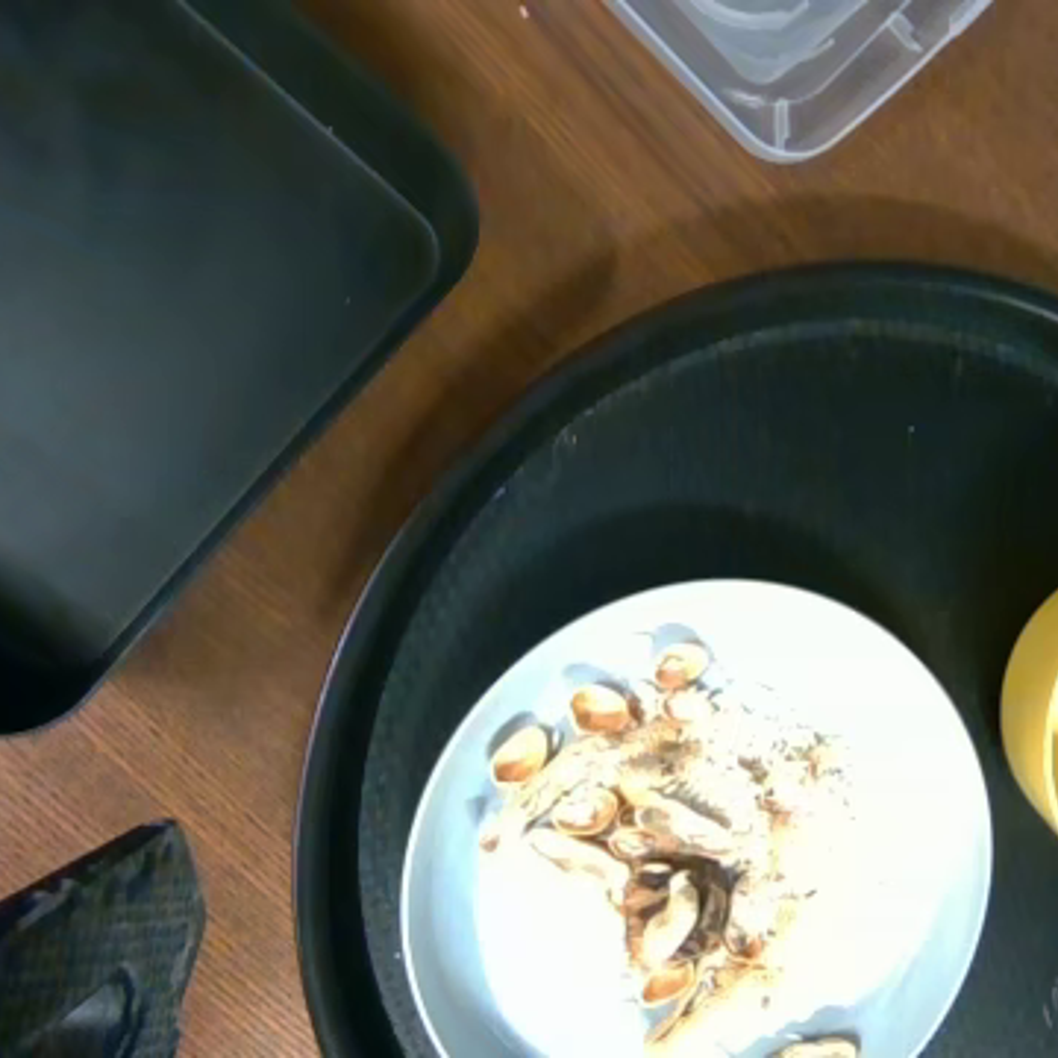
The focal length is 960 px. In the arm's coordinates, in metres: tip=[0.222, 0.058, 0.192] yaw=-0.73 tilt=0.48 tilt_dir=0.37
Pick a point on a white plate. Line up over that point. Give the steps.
White plate: pixel (506, 971)
Going straight down, the gripper lands at: (511, 621)
Error right in the picture ≈ 0.000 m
Error up in the picture ≈ -0.109 m
Picture right, in the arm's axes = (cos(yaw), sin(yaw)) = (cos(-0.73), sin(-0.73)) = (0.745, -0.667)
Picture up, in the arm's axes = (-sin(yaw), cos(yaw)) = (0.667, 0.745)
Move = error right × picture right + error up × picture up = 0.000 × (0.745, -0.667) + (-0.109) × (0.667, 0.745) = (-0.073, -0.081) m
New position = tip + move = (0.222, 0.058) + (-0.073, -0.081) = (0.149, -0.023) m
Distance to move = √((-0.073)² + (-0.081)²) = 0.109 m
Lined up before moving (within 0.02 m)? 0.109 ≥ 0.02, so no
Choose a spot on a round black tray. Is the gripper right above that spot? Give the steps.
Round black tray: pixel (880, 436)
Going straight down, the gripper lands at: (511, 621)
Error right in the picture ≈ 0.121 m
Error up in the picture ≈ 0.060 m
Picture right, in the arm's axes = (cos(yaw), sin(yaw)) = (cos(-0.73), sin(-0.73)) = (0.745, -0.667)
Picture up, in the arm's axes = (-sin(yaw), cos(yaw)) = (0.667, 0.745)
Move = error right × picture right + error up × picture up = 0.121 × (0.745, -0.667) + 0.060 × (0.667, 0.745) = (0.130, -0.036) m
New position = tip + move = (0.222, 0.058) + (0.130, -0.036) = (0.352, 0.022) m
Distance to move = √(0.130² + (-0.036)²) = 0.135 m
Lined up (within 0.02 m)? 0.135 ≥ 0.02, so no
